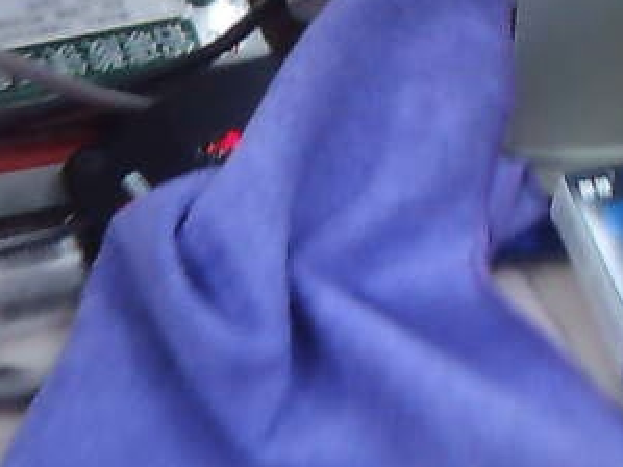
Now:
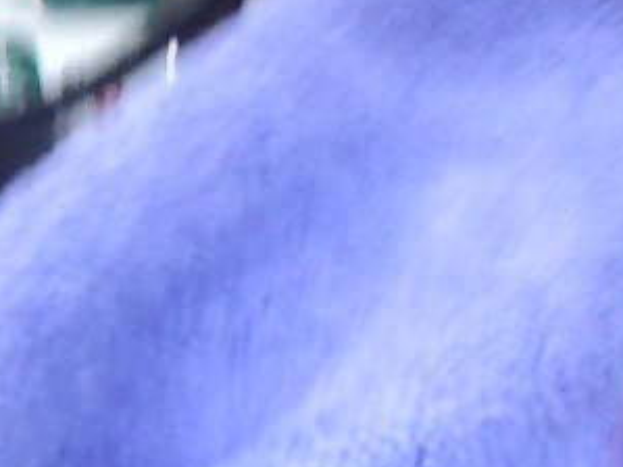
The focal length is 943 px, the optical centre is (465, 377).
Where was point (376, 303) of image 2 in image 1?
[384, 130]
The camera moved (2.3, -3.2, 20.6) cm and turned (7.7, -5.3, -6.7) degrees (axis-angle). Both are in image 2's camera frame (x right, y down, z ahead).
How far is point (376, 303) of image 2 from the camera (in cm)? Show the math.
Same point in image 1: (384, 130)
Lens distortion: small
With the camera's turn undone = (384, 130) rotated by (-7.7, 5.3, 6.7) degrees = (494, 259)
Disparity in x = 494 - 376 = 118 px
Pixels from centre = 494 - 465 = 29 px
Depth = (focal length · move right - pixels from centre · move ahead) / disparity = (943 · 2.3 - 29 · 20.6) / 118 = (2168.9 - 597.4) / 118 = 1571.5 / 118 = 13.3 cm
